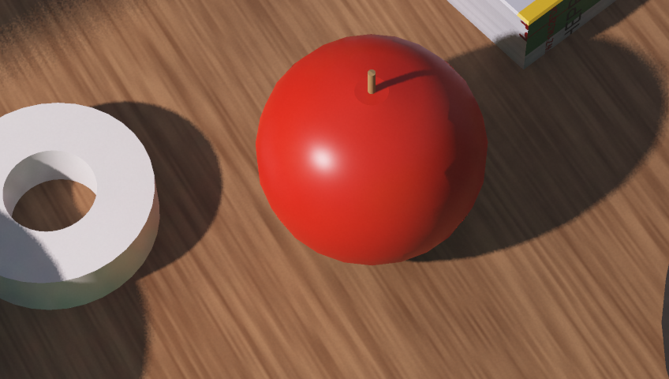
(1) Estimate the real-world distance between the surface at (389, 23) and the surface at (267, 12). Report lengths in mm. No need to be exact. Tell me briefly.
Solution: Close to 45 mm.
(2) Please give distance of the surface at (544, 352) from the surface at (500, 186). Report lengths in mm. No need to be exact. Tell me briefly.
Solution: ~65 mm
(3) How far is the surface at (420, 26) from the surface at (105, 297) in mm? No need to be exact. Answer in a sentence.
Solution: They're about 155 mm apart.
(4) i need the depth for the surface at (544, 352)
Report lengths in mm. No need to be exact. Answer in a sentence.
Solution: It's 663 mm away.
(5) How far from the camera would you say the surface at (267, 12) is in mm? No need to be exact. Tell me briefly.
Solution: 736 mm.
(6) Along the viewing direction, how far away is the surface at (389, 23) in mm? No need to be exact. Answer in a sentence.
Solution: I'd say 733 mm.
